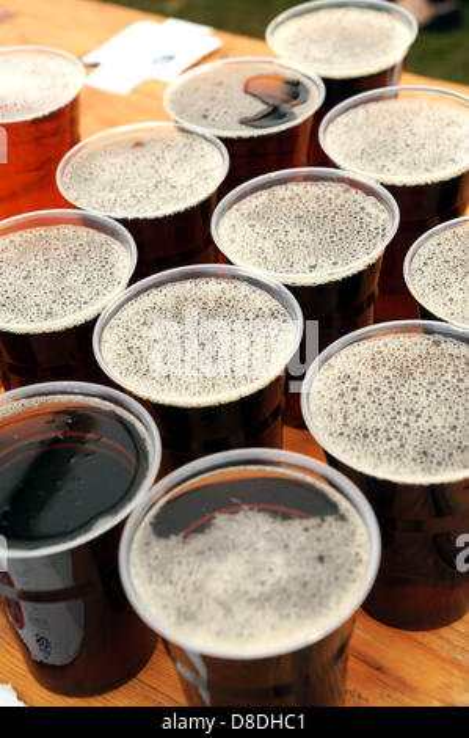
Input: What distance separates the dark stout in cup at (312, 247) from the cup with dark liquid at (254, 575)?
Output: roughly 19.8 cm
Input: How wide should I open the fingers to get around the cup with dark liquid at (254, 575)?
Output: 9.5 cm
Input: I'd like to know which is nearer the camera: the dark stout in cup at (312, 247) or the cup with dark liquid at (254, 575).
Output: The cup with dark liquid, I think.
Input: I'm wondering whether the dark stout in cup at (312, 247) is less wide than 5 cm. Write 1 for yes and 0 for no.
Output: 0
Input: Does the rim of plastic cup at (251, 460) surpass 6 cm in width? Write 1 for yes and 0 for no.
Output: 1
